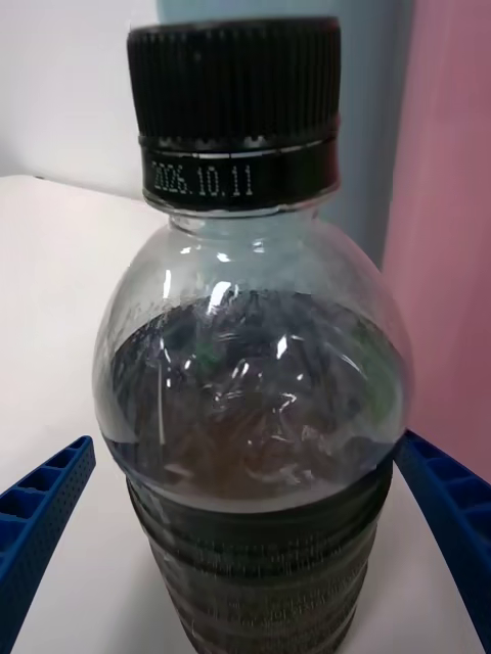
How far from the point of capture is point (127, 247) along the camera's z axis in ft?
1.446

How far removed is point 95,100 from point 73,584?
0.547 m

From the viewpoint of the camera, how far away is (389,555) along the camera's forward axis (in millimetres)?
168

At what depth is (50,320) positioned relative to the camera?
33.5 cm

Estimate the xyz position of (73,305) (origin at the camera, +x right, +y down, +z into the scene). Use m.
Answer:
(-0.148, -0.022, 0.352)

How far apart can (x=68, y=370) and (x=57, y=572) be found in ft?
0.460

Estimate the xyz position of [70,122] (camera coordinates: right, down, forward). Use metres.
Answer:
(-0.244, -0.297, 0.568)

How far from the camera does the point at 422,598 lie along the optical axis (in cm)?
15.5

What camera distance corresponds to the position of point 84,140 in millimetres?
571

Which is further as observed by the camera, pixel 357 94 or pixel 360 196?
pixel 360 196

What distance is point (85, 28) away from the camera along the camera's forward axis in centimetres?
46.3

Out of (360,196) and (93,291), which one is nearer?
(360,196)

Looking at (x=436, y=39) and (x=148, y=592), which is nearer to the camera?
(x=436, y=39)

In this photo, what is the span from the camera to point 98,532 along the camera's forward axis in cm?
18.5

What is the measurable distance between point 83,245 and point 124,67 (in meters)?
0.213

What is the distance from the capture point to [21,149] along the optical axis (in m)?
0.680

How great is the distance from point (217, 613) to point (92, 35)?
0.576m
